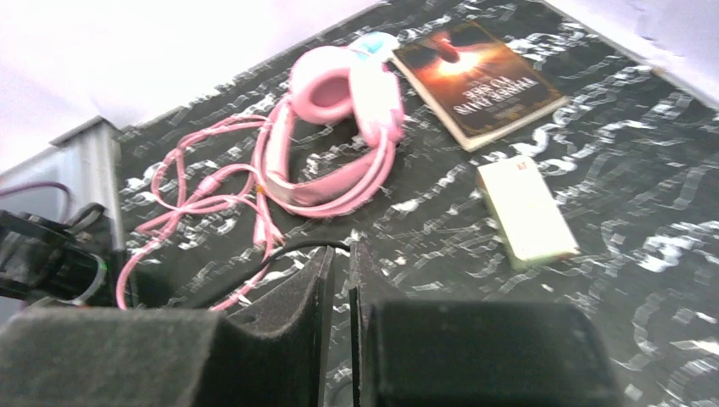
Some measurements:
> Which way do you tap the book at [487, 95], right or left in this view, to close the gap between it and the bulky pink over-ear headset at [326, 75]?
left
> With the camera looking straight north, which compass direction, east or west, leads from the book toward the bulky pink over-ear headset?
west
